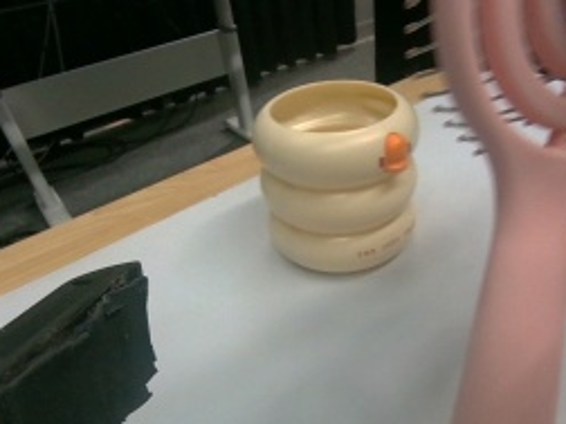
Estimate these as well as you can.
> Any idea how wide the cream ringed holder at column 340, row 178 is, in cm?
approx. 9.7 cm
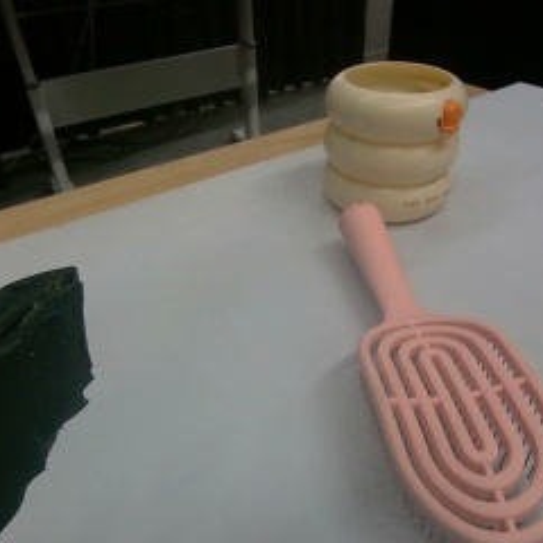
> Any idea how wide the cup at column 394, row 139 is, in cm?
approx. 9.7 cm
